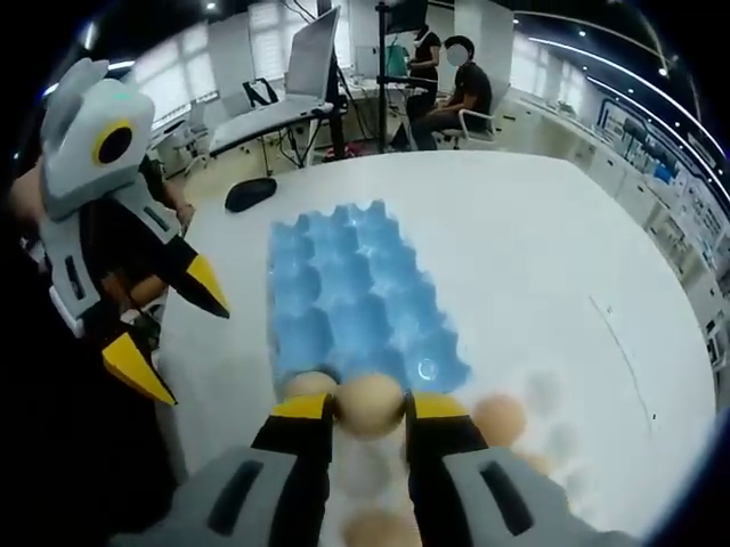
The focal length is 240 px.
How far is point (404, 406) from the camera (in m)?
0.10
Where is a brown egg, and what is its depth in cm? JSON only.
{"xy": [371, 399], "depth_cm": 10.0}
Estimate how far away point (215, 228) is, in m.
0.34
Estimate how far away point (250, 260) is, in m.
0.29
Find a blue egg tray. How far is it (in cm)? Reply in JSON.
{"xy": [354, 310], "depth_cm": 20.6}
